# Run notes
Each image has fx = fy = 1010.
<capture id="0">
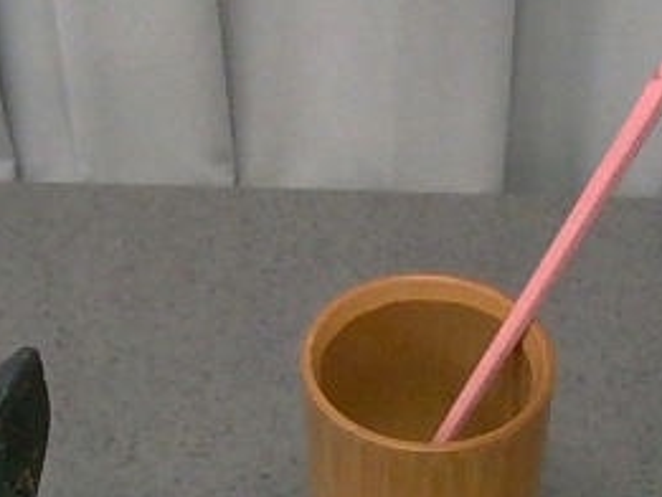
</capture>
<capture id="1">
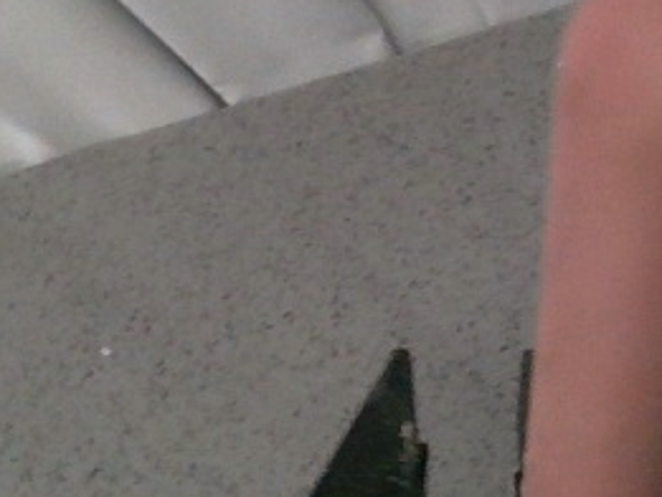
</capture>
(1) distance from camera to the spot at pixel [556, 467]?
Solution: 5.5 centimeters
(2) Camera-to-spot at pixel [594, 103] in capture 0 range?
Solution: 61.7 centimeters
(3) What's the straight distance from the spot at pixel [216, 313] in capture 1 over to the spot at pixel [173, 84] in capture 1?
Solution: 10.4 centimeters
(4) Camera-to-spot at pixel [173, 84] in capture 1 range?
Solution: 43.4 centimeters
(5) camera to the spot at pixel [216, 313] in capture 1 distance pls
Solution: 40.1 centimeters
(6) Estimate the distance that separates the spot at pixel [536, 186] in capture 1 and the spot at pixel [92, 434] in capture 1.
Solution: 19.5 centimeters
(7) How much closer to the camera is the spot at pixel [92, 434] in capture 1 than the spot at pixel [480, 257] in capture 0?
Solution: 17.7 centimeters
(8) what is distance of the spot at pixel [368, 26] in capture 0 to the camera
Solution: 57.4 centimeters
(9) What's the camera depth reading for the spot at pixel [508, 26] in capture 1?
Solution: 39.9 centimeters
